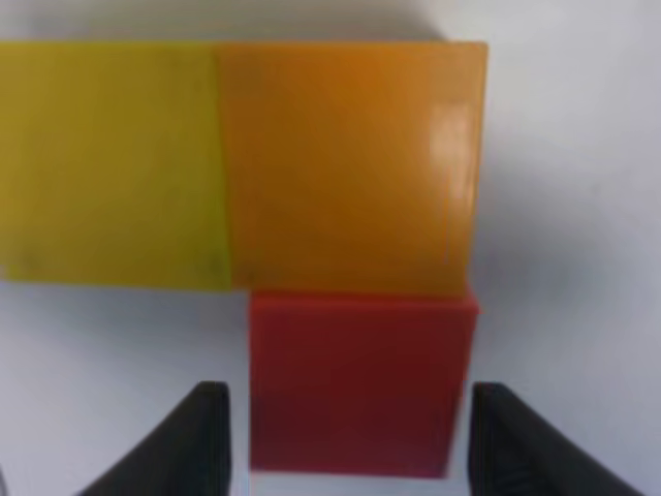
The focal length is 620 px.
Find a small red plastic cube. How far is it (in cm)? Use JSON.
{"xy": [359, 384], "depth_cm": 12.0}
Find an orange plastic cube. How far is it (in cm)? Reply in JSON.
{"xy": [351, 165], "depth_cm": 10.8}
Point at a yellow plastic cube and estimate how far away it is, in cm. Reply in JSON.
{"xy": [108, 160], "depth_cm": 11.1}
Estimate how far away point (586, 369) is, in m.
0.164
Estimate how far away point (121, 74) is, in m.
0.105
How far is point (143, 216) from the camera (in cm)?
11.4
